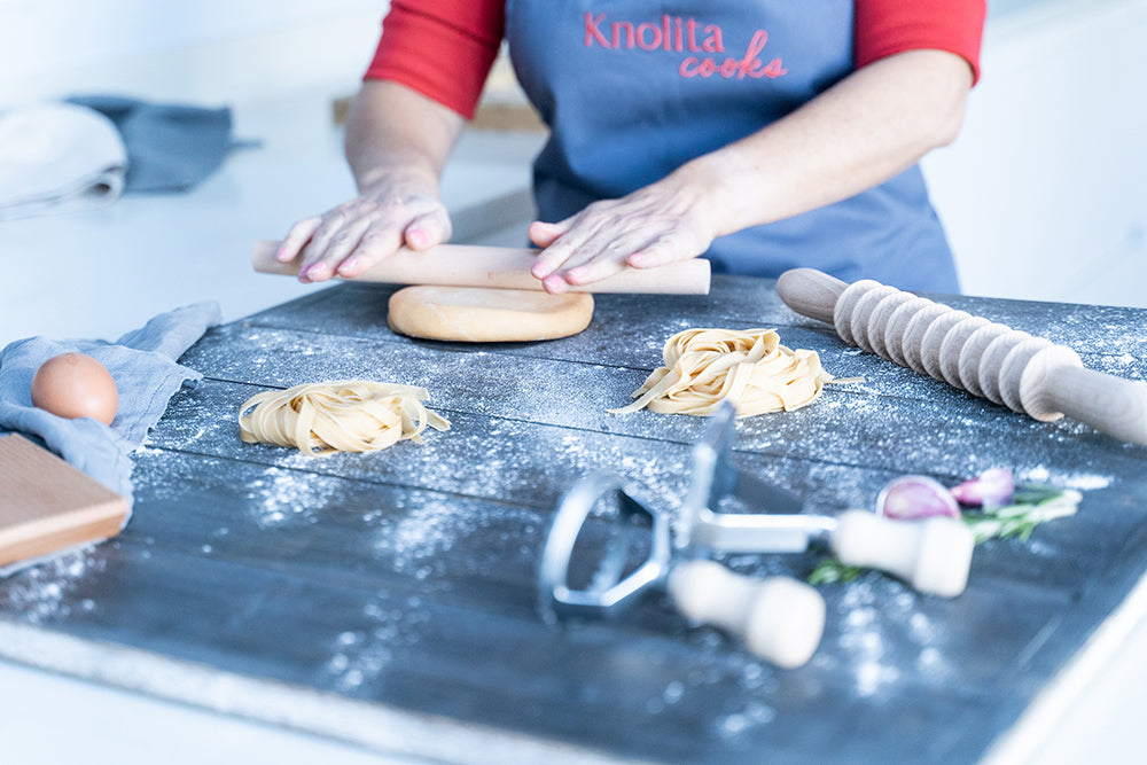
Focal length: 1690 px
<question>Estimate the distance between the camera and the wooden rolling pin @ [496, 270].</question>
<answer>1292 mm</answer>
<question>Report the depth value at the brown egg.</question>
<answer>1097 mm</answer>
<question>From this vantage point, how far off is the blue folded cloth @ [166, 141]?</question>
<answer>1958 mm</answer>
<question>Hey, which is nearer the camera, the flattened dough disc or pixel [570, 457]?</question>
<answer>pixel [570, 457]</answer>
